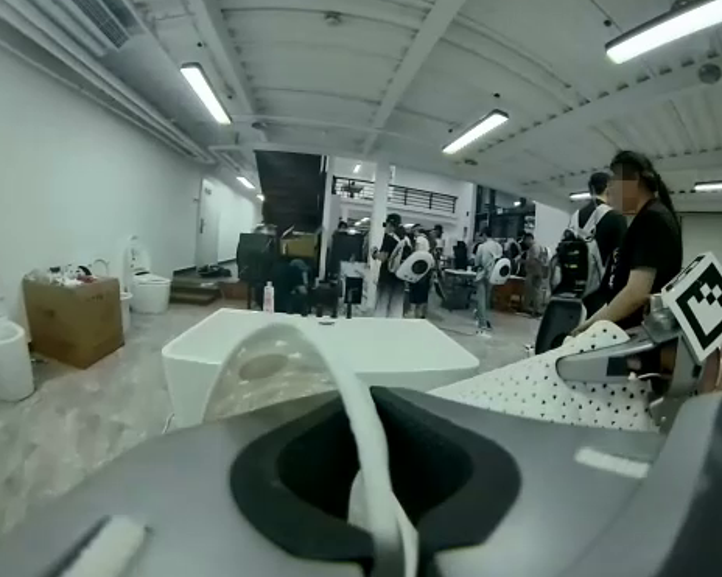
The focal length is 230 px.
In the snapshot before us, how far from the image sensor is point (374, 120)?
2891 mm

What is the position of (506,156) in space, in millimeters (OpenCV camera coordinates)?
(2527, -2296, 3306)

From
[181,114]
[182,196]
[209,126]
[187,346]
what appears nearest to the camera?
[187,346]

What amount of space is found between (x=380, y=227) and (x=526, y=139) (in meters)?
2.816

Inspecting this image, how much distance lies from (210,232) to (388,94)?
4.994 meters

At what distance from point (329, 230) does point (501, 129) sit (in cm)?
340.8

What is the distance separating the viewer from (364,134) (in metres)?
3.446

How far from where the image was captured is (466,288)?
4637 millimetres

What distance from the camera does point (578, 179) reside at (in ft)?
10.927

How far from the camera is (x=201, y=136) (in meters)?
3.146

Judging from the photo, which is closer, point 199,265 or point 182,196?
point 182,196

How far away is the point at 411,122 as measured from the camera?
114.03 inches

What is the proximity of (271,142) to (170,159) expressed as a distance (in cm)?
181.5

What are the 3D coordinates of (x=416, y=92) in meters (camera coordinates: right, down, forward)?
(0.635, -2.312, 2.202)

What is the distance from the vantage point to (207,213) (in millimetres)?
4815

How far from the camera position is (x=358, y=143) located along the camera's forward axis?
12.505 ft

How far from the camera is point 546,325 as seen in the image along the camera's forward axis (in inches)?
45.62

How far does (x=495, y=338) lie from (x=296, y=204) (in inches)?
191.45

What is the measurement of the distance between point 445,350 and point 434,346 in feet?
0.237

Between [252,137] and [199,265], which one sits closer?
[252,137]

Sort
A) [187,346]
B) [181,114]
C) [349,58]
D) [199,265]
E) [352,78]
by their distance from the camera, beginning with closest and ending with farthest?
[187,346], [349,58], [352,78], [181,114], [199,265]

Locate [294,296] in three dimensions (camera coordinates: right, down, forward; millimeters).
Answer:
(-879, 107, 3063)

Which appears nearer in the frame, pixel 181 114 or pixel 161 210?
pixel 181 114
